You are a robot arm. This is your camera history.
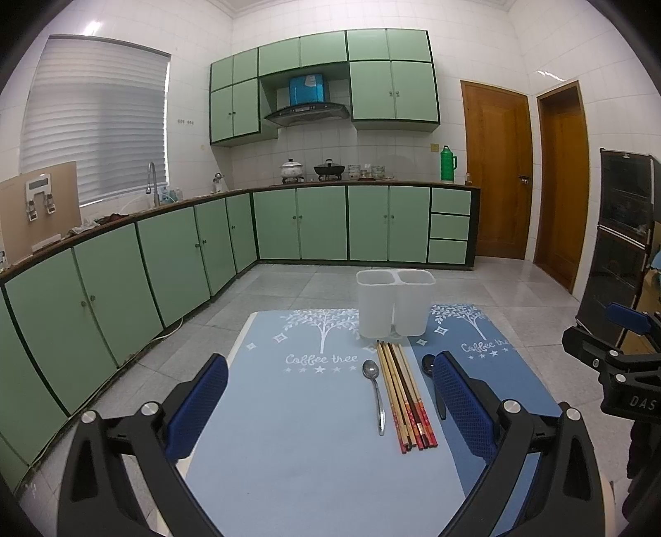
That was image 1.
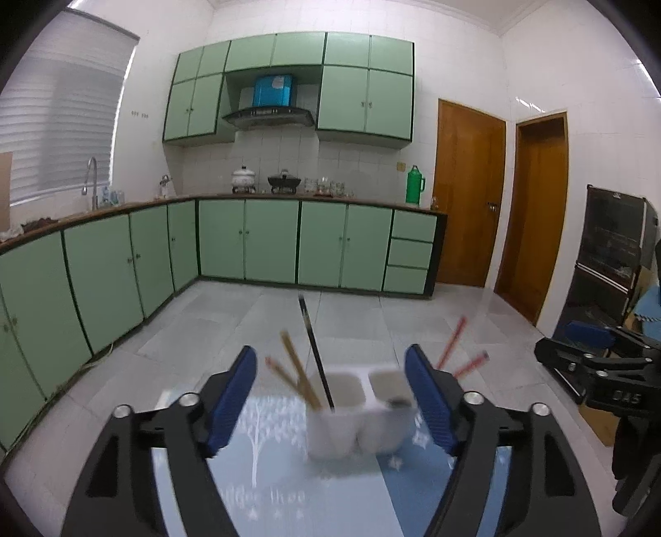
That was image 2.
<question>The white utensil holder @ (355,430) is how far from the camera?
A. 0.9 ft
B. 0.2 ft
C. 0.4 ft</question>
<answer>A. 0.9 ft</answer>
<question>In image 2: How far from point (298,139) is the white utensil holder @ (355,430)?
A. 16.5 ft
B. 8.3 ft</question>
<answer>B. 8.3 ft</answer>
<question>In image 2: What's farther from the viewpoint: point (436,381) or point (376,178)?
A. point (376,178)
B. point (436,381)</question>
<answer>A. point (376,178)</answer>
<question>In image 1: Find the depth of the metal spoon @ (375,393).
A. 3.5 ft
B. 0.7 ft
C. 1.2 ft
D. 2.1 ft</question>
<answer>C. 1.2 ft</answer>
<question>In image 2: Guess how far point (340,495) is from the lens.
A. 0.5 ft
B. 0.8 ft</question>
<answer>B. 0.8 ft</answer>
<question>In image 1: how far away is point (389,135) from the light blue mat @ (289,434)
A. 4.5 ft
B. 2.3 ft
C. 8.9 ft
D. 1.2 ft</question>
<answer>C. 8.9 ft</answer>
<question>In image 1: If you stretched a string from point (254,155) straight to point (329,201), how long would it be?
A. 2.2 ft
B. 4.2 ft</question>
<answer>B. 4.2 ft</answer>
